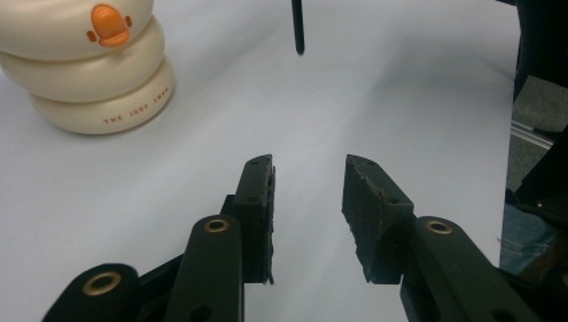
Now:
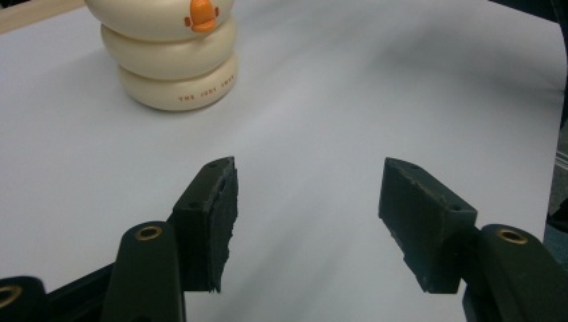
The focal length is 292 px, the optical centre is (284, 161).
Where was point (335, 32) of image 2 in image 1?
[282, 29]
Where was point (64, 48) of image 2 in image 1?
out of view
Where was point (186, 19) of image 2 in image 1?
[90, 33]
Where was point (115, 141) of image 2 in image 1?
[37, 175]
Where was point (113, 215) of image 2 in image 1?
[33, 264]
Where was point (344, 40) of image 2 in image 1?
[292, 37]
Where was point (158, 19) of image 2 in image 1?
[57, 36]
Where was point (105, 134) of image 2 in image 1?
[23, 169]
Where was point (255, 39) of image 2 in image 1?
[195, 44]
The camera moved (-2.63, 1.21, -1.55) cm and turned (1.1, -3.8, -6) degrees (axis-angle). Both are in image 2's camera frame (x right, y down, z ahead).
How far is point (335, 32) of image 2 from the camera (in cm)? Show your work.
Match in image 1: (282, 29)
Lens distortion: small
Corrected for the turn = (282, 29) rotated by (-1.1, 3.8, 6) degrees = (315, 37)
Disparity in x = 315 - 335 = -20 px
Pixels from centre = 315 - 284 = 31 px
Depth = (focal length · move right - pixels from centre · move ahead) / disparity = (292 · (-2.63) - 31 · (-1.55)) / (-20) = (-767.96 - (-48.05)) / (-20) = -719.91 / (-20) = 36.0 cm
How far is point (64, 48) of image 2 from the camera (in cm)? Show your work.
Match in image 1: out of view, so can't triangulate
Depth ≈ 28.7 cm
